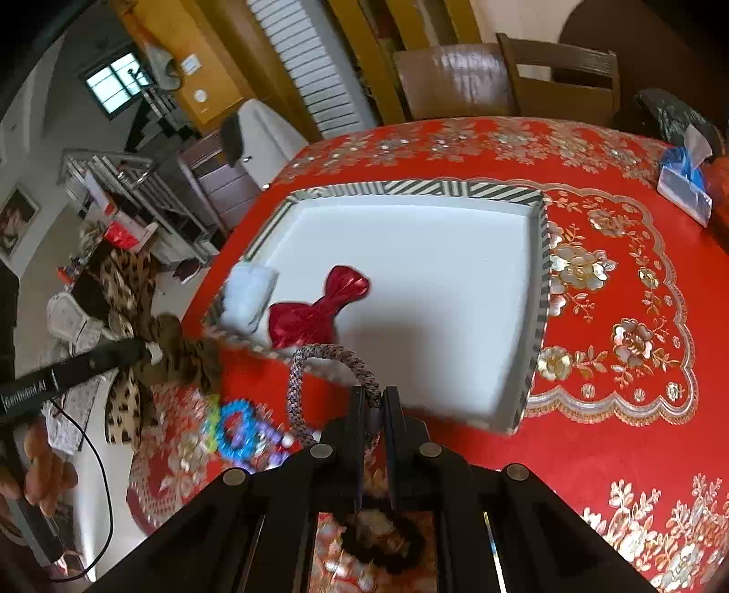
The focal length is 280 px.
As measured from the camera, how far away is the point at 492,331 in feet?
0.68

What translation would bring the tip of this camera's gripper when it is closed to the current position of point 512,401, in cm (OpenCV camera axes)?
(9.6, 1.5, 3.7)

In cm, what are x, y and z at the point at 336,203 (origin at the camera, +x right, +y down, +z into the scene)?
(-4.1, -16.3, 35.5)

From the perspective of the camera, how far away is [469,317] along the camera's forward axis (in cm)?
21.8

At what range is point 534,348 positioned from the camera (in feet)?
0.54

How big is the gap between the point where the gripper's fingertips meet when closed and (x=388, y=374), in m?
0.09

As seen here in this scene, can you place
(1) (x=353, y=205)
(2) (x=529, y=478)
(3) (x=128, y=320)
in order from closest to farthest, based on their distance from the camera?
(2) (x=529, y=478) → (3) (x=128, y=320) → (1) (x=353, y=205)

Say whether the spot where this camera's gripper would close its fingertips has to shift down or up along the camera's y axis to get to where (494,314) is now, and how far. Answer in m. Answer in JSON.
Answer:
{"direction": "up", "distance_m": 0.045}

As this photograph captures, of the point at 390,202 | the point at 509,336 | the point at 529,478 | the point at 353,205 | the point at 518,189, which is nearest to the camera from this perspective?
the point at 529,478

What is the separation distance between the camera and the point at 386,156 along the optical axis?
407 mm

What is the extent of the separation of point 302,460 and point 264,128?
0.92 meters

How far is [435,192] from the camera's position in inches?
10.98

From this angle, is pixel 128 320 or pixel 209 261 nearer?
pixel 128 320

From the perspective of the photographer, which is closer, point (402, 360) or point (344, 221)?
point (402, 360)

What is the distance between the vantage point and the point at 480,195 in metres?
0.26

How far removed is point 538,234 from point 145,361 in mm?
335

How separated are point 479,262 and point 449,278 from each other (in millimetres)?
34

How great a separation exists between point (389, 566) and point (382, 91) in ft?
3.84

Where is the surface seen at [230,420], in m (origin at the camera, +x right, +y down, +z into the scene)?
(-0.139, 0.098, 0.249)

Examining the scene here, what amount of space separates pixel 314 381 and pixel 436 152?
374 mm

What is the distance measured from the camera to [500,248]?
0.24 metres

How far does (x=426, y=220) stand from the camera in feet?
0.95

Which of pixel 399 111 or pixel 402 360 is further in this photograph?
pixel 399 111

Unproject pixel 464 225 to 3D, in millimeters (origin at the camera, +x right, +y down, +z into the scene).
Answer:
(101, -103, 268)

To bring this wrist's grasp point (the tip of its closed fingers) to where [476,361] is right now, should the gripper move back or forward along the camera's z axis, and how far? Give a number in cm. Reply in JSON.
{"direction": "forward", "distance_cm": 7.0}

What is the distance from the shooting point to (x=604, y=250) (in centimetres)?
20.1

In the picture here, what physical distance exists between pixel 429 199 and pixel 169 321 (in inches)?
11.06
